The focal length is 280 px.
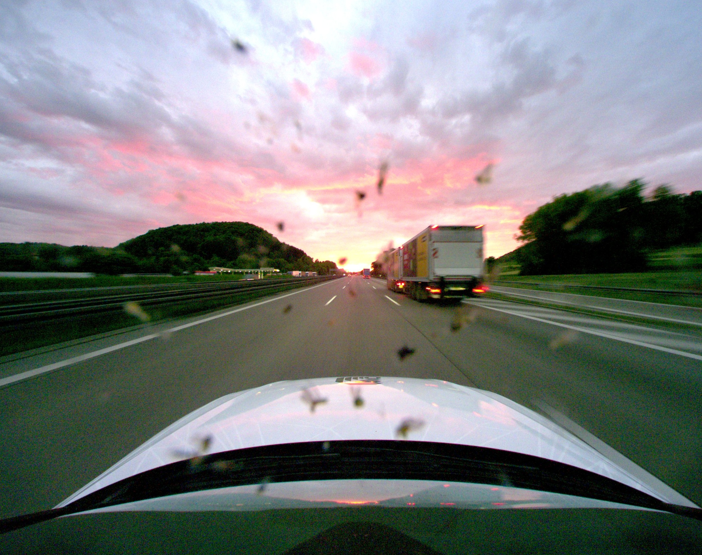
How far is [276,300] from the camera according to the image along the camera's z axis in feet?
58.8

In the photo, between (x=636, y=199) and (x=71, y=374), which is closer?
(x=71, y=374)

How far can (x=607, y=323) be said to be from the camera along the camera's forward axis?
842 cm

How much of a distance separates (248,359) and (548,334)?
7.08 m

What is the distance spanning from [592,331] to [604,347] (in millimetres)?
2128

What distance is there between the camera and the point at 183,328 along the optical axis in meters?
8.53

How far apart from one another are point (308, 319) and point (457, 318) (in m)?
5.32

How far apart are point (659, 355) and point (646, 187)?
219ft

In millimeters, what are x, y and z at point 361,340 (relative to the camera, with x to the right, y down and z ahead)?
(255, 1477, 6637)

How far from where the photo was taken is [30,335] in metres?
6.33

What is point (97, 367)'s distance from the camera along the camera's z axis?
4.98 metres

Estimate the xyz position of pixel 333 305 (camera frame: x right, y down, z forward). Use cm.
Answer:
(-92, 144, 1479)

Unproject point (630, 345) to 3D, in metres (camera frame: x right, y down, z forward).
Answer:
(5.94, 1.42, 5.84)

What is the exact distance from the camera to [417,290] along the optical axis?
1570cm

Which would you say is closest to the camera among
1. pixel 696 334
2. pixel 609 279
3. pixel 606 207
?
pixel 696 334

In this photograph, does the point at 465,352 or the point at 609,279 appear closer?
the point at 465,352

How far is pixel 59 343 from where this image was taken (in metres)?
6.23

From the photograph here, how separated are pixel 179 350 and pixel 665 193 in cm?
7371

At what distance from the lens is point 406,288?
18.9 meters

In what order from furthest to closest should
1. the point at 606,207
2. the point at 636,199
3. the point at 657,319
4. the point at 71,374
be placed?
the point at 606,207 > the point at 636,199 > the point at 657,319 > the point at 71,374

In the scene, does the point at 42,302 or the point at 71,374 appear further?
the point at 42,302

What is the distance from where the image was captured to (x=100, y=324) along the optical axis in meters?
7.62

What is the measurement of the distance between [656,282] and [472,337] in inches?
1044
